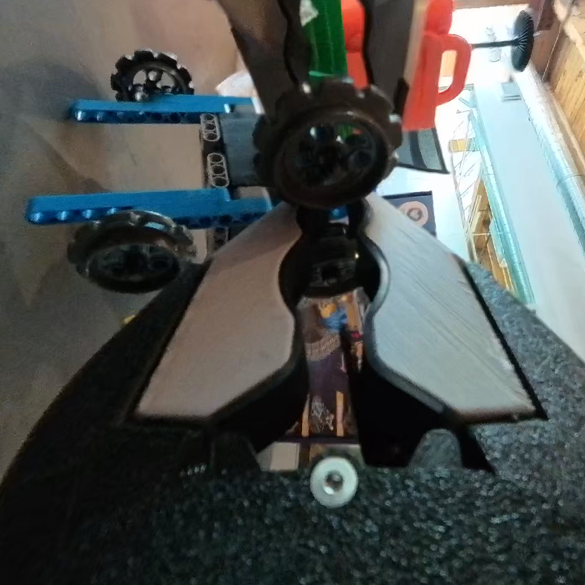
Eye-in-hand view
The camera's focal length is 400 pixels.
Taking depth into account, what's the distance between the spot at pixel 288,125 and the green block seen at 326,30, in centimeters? approx. 59.1 centimeters
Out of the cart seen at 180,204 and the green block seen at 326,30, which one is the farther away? the green block
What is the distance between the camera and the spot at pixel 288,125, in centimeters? approx. 8.8 centimeters
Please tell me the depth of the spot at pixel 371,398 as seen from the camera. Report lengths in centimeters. approx. 7.8 centimeters
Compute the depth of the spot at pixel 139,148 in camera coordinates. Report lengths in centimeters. approx. 24.0 centimeters
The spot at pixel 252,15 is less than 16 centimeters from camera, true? yes
